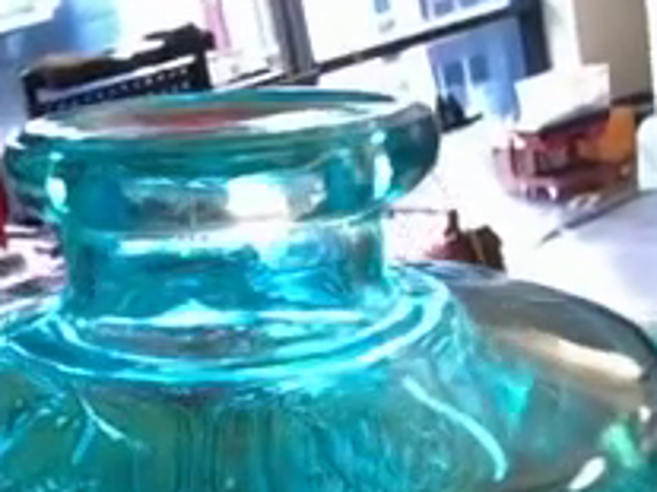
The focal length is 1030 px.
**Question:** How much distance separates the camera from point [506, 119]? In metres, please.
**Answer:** 4.94 m

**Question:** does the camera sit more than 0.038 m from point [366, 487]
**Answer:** Yes

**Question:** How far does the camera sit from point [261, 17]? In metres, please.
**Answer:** 4.29 m

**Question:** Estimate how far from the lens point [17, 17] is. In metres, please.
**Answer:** 3.67 m

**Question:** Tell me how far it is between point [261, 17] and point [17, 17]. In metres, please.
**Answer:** 1.03 m

